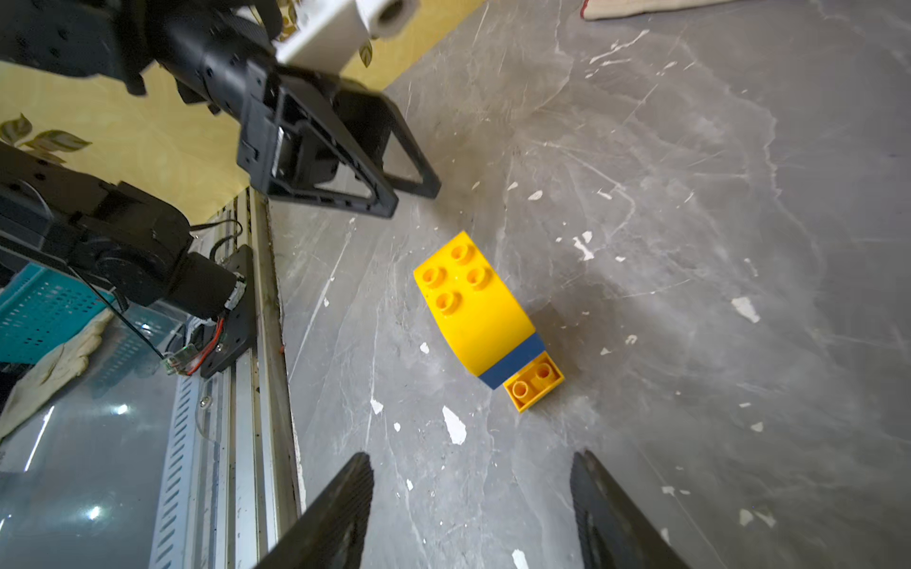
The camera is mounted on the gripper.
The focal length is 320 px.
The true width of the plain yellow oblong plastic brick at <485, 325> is 32 mm.
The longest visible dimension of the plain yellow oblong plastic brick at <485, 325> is 56 mm.
